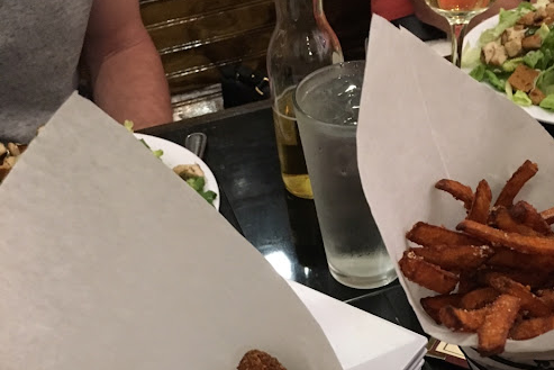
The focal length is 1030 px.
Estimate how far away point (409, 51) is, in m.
0.541
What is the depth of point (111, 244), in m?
0.471
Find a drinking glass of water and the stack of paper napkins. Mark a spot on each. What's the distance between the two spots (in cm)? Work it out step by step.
Drinking glass of water: at (339, 176), depth ≈ 61.9 cm
Stack of paper napkins: at (368, 352), depth ≈ 56.4 cm
Difference in the image plane ≈ 10.5 cm
Depth difference = 61.9 - 56.4 = 5.5 cm
Distance = √(difference in the image plane² + depth difference²) = √(10.5² + 5.5²) = 11.9 cm
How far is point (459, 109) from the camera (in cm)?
56.3
